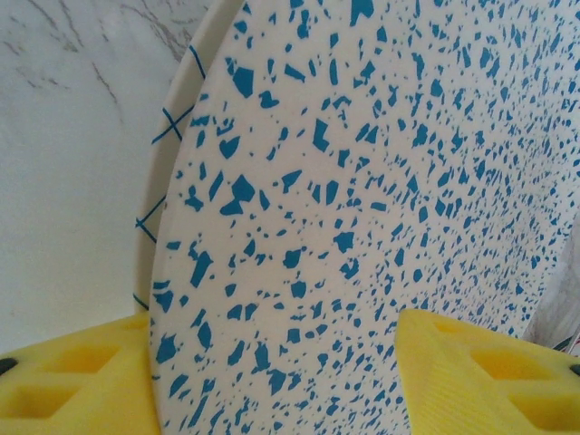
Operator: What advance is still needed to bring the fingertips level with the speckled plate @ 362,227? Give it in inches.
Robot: 1.2
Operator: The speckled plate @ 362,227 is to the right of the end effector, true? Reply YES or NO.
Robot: YES
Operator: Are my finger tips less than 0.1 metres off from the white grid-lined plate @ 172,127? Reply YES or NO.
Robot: YES
